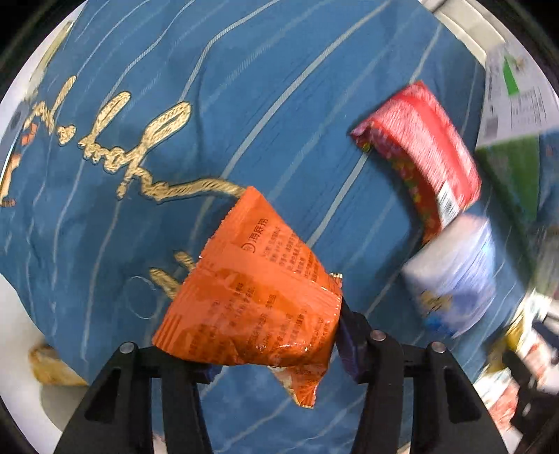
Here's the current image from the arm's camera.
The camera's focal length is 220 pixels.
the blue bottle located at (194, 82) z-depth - No blue bottle in view
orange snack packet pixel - (255, 297)
